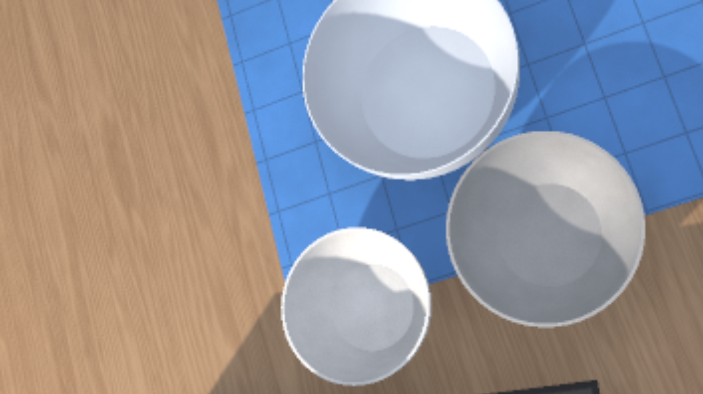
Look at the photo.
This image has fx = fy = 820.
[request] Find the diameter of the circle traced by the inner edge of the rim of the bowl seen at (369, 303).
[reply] About 83 millimetres
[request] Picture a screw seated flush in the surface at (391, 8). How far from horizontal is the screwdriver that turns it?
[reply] About 30 degrees
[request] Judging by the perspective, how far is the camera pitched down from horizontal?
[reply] About 69 degrees
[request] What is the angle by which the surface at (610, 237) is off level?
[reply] About 35 degrees
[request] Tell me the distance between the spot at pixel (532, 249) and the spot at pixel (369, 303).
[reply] About 102 millimetres
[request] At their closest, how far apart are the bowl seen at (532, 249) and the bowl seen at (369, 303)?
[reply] About 17 millimetres
